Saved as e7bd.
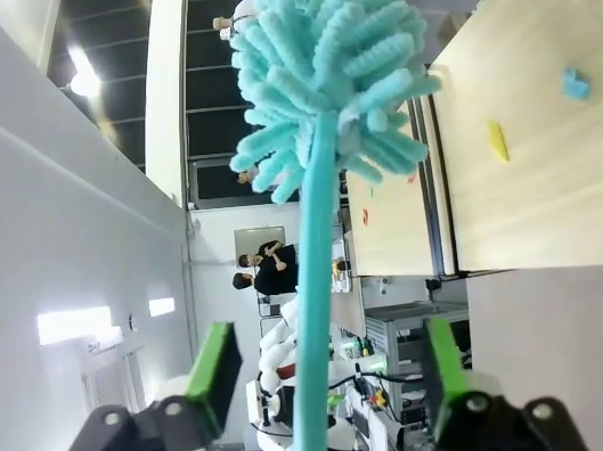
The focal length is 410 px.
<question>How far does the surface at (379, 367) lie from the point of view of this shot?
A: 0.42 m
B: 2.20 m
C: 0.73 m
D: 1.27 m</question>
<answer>B: 2.20 m</answer>
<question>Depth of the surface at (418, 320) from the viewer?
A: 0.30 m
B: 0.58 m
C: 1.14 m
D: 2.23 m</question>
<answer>D: 2.23 m</answer>
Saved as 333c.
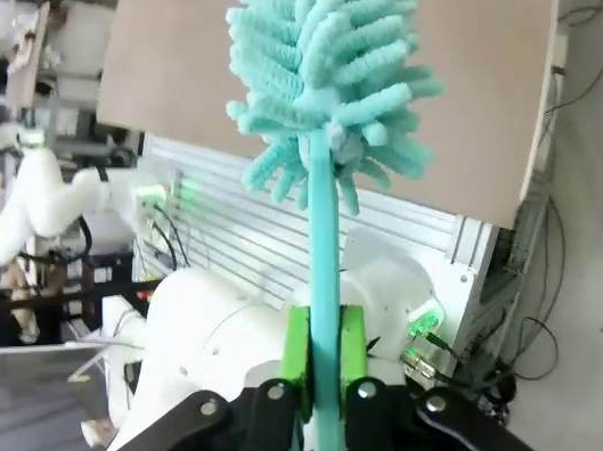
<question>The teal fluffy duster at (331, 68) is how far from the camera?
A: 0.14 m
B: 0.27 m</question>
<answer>A: 0.14 m</answer>
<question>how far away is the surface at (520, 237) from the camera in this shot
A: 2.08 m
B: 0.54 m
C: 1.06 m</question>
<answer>C: 1.06 m</answer>
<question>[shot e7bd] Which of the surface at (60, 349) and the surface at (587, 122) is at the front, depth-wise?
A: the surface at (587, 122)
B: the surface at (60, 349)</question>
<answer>A: the surface at (587, 122)</answer>
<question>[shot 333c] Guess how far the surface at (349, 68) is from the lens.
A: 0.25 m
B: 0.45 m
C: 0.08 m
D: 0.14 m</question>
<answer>D: 0.14 m</answer>
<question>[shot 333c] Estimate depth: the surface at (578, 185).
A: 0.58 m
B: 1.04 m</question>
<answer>B: 1.04 m</answer>
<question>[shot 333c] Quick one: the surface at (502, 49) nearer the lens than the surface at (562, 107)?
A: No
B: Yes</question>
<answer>B: Yes</answer>
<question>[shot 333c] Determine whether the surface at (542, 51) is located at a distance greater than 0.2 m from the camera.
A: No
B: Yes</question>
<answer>B: Yes</answer>
